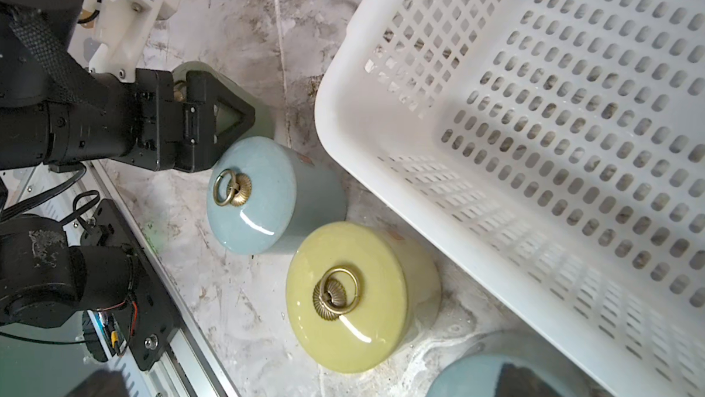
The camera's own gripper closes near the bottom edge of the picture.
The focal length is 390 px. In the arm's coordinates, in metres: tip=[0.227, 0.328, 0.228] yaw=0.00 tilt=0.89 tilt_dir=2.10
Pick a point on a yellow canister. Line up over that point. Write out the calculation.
Yellow canister: at (363, 277)
Where the gripper would land: (477, 324)
Error right in the picture: about -0.039 m
Error up in the picture: about 0.027 m
Picture right, in the arm's axes = (cos(yaw), sin(yaw)) = (cos(0.00), sin(0.00)) = (1.000, 0.000)
Picture up, in the arm's axes = (-sin(yaw), cos(yaw)) = (0.000, 1.000)
Move = error right * picture right + error up * picture up = -0.039 * (1.000, 0.000) + 0.027 * (0.000, 1.000) = (-0.039, 0.027) m
New position = tip + move = (0.227, 0.328) + (-0.039, 0.027) = (0.188, 0.355) m
Distance to move = sqrt((-0.039)^2 + 0.027^2) = 0.047 m
Lined up already (within 0.02 m)? 0.047 >= 0.02, so no
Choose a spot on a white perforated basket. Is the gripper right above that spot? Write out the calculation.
White perforated basket: at (604, 82)
Where the gripper would land: (477, 324)
Error right in the picture: about 0.092 m
Error up in the picture: about 0.141 m
Picture right, in the arm's axes = (cos(yaw), sin(yaw)) = (cos(0.00), sin(0.00)) = (1.000, 0.000)
Picture up, in the arm's axes = (-sin(yaw), cos(yaw)) = (0.000, 1.000)
Move = error right * picture right + error up * picture up = 0.092 * (1.000, 0.000) + 0.141 * (0.000, 1.000) = (0.092, 0.141) m
New position = tip + move = (0.227, 0.328) + (0.092, 0.141) = (0.319, 0.469) m
Distance to move = sqrt(0.092^2 + 0.141^2) = 0.168 m
Lined up (within 0.02 m)? 0.168 >= 0.02, so no
